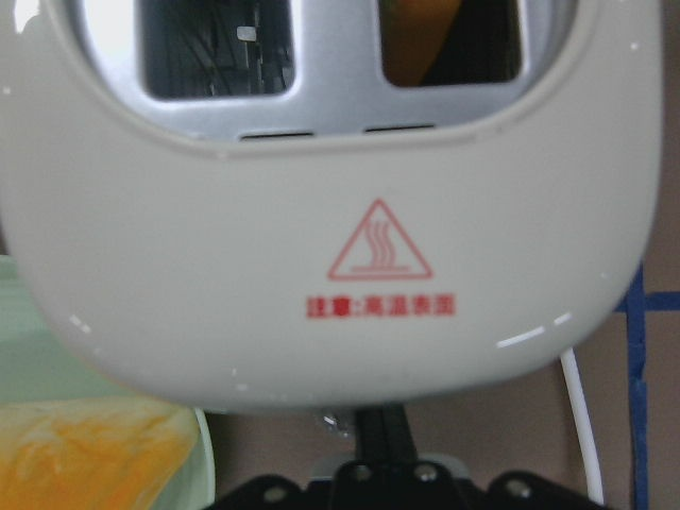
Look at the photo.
<question>What is the distance between the camera and point (20, 447), in metres? Tell me briefly.</question>
<answer>0.190 meters, roughly.</answer>
<question>At which pixel can you see the red warning triangle, and how far away, in metres?</question>
<answer>(378, 243), 0.084 meters</answer>
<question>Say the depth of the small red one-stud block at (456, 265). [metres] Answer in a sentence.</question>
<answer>This image doesn't seem to have a small red one-stud block in it.</answer>
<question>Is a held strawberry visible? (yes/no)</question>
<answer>no</answer>
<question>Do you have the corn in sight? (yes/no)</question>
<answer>no</answer>
